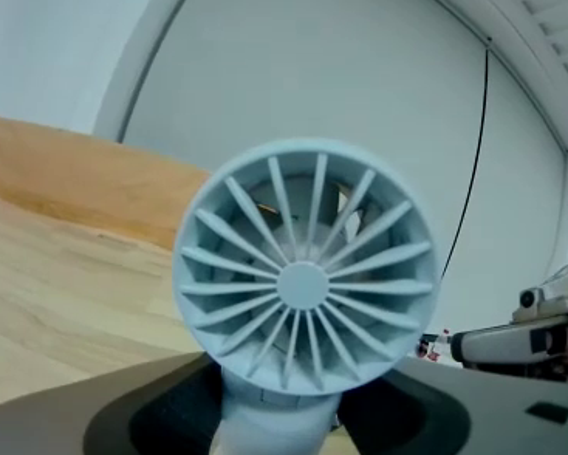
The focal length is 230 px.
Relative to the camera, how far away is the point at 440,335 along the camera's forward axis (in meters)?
1.165

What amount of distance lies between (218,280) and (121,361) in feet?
0.867

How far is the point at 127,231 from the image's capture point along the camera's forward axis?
0.616m

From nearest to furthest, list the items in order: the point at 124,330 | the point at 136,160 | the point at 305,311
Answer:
1. the point at 305,311
2. the point at 124,330
3. the point at 136,160

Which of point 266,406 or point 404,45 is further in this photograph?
point 404,45

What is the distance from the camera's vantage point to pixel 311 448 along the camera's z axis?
0.231 feet

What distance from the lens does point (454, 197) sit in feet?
3.844

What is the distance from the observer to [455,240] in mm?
1223

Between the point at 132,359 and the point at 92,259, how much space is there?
312 millimetres

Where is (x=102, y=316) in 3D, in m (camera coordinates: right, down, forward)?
(-0.259, 0.126, 0.268)

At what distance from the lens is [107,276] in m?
0.376

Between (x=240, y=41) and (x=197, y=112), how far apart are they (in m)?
0.364

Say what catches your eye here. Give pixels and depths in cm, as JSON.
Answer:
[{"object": "pale fan", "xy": [302, 283], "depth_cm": 5.5}]

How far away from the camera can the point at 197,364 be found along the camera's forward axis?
68 millimetres

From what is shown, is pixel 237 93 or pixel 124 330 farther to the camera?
pixel 237 93

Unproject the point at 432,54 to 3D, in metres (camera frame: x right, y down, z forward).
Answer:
(0.845, -0.981, 1.040)

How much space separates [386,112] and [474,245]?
1.019 m

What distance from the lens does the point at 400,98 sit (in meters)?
1.018
